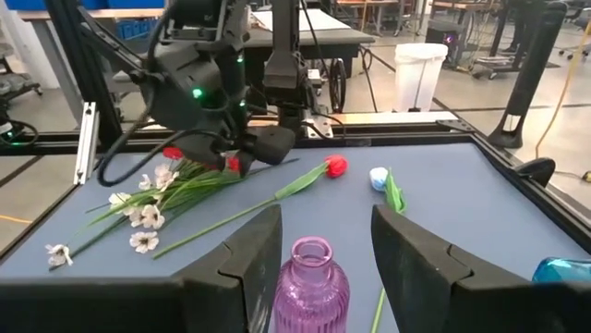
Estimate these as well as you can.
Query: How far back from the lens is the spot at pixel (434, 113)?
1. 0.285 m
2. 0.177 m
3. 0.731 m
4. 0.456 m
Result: 3
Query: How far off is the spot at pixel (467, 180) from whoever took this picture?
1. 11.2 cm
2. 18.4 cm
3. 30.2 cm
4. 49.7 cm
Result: 4
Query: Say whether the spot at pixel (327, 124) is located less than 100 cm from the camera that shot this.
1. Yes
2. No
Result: 1
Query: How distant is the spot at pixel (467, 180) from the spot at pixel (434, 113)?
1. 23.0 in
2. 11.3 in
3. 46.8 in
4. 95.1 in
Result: 2
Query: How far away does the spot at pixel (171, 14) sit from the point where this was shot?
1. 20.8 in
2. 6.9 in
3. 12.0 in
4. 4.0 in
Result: 3
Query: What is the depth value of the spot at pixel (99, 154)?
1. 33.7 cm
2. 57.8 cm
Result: 2
